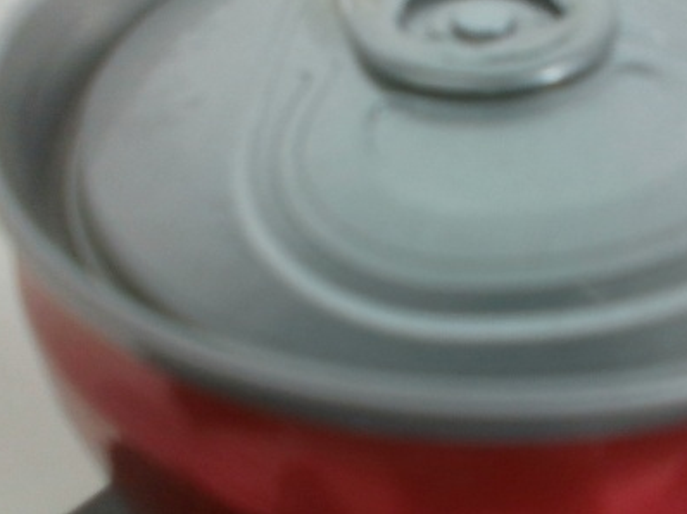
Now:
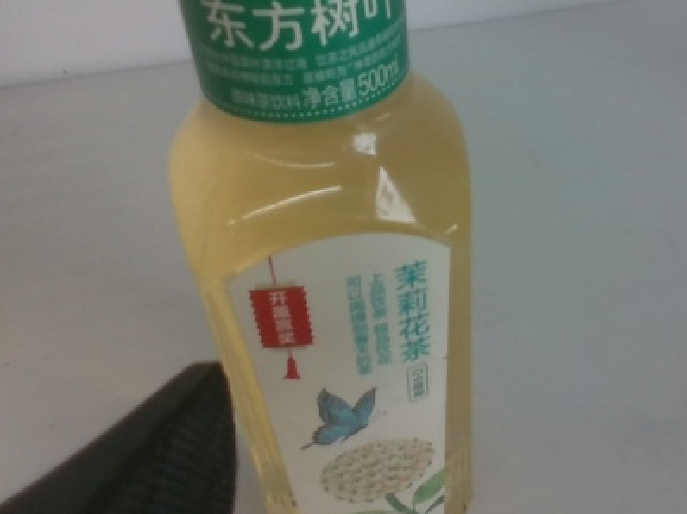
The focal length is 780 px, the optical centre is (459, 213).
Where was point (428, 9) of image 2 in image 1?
out of view
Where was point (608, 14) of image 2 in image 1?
out of view
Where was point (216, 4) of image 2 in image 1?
out of view
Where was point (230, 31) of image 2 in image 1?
out of view
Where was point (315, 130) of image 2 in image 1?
out of view
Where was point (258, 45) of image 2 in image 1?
out of view
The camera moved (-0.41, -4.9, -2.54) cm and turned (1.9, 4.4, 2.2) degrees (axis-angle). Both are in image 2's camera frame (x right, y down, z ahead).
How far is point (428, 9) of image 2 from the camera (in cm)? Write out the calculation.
Same point in image 1: out of view, so can't triangulate
Depth ≈ 47.2 cm
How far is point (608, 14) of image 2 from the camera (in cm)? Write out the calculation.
Same point in image 1: out of view, so can't triangulate
Depth ≈ 48.7 cm
